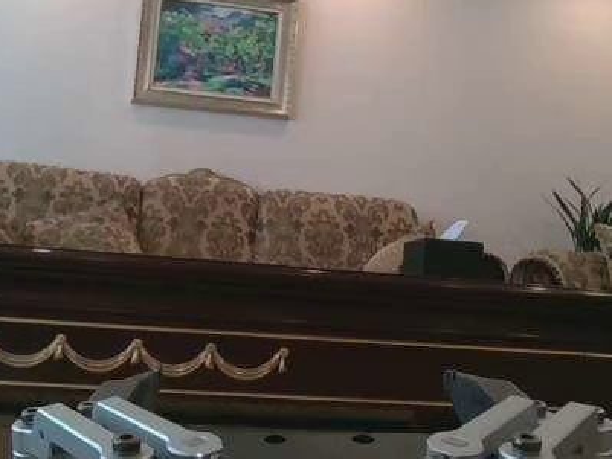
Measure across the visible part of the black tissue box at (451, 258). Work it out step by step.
Physical size ≈ 15.9 cm
Edge pixels: (404, 256), (486, 260)
Size in the image = √((486 - 404)² + (260 - 256)²) = 82 px
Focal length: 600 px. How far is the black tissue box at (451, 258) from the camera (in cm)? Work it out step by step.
Depth = focal length × physical size / size in the image = 600 × 15.9 / 82 = 116.3 cm
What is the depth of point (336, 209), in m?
2.737
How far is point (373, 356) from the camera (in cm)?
91.9
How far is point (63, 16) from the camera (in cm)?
295.3
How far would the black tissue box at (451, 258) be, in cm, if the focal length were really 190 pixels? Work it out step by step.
Depth = focal length × physical size / size in the image = 190 × 15.9 / 82 = 36.8 cm
